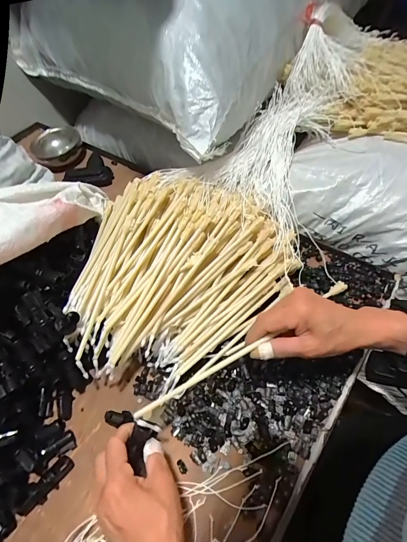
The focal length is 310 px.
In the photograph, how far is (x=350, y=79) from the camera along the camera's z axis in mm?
509

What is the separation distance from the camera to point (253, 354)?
32.9 centimetres

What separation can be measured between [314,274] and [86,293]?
33.4cm

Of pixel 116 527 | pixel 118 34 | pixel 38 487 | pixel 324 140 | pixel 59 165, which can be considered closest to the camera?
pixel 116 527

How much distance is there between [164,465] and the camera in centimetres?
28.8

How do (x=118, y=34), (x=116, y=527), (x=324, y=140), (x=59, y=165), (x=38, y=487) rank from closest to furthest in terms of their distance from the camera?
1. (x=116, y=527)
2. (x=38, y=487)
3. (x=118, y=34)
4. (x=324, y=140)
5. (x=59, y=165)

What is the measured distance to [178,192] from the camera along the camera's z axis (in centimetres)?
46.6

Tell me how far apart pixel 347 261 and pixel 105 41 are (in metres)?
0.53

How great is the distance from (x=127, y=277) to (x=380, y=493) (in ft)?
1.21

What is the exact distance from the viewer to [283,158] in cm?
52.4

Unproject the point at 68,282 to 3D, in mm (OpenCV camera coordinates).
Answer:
(-188, 17, 429)

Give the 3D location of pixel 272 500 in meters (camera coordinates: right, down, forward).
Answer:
(0.074, 0.246, 0.331)

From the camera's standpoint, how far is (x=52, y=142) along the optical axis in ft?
2.27

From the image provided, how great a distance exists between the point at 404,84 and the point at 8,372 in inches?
28.18

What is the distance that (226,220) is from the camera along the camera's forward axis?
1.429 feet

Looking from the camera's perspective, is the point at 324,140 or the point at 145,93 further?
the point at 324,140

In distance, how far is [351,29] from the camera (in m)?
0.55

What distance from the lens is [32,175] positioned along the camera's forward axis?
48.8cm

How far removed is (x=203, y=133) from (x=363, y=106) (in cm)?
28.2

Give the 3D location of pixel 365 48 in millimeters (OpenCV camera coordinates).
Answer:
(284, -391, 542)

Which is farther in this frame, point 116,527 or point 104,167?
point 104,167

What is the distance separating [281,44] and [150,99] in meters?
0.25

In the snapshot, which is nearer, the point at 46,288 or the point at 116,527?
the point at 116,527
